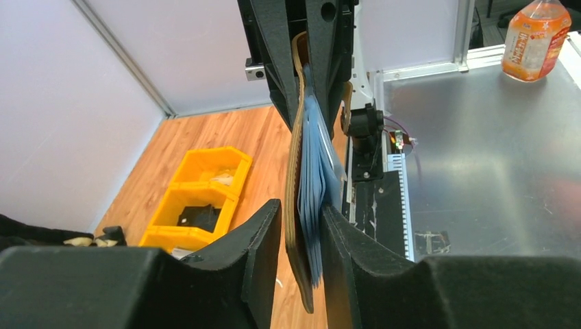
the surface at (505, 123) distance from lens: 648 mm
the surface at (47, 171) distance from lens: 752 mm
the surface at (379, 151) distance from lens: 694 mm
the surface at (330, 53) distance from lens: 157 mm
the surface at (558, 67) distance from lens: 699 mm
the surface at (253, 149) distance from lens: 850 mm
